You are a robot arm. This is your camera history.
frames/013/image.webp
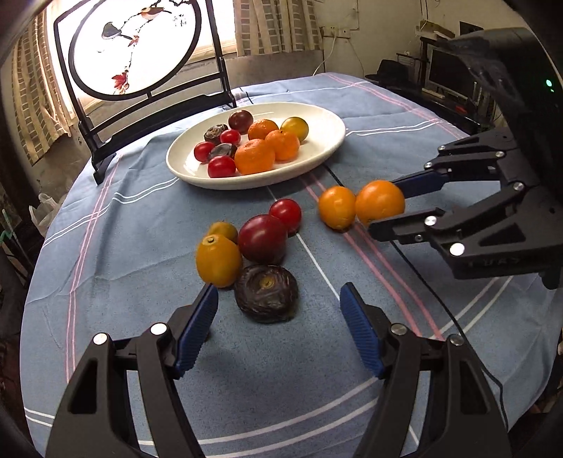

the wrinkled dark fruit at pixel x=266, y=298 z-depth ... 0.133 m
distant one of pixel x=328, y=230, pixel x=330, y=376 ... pixel x=328, y=230
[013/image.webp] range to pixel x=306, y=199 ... 0.221 m
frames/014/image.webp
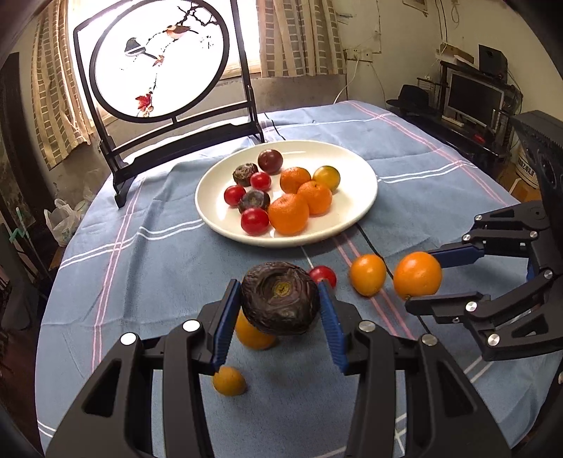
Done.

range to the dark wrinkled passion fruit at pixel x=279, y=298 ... 0.109 m
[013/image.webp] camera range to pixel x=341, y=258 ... 0.171 m
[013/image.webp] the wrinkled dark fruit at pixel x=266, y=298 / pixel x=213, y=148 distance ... 0.213 m
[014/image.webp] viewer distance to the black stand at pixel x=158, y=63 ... 0.282 m
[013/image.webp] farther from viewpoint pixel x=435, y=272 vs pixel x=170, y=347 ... pixel x=435, y=272
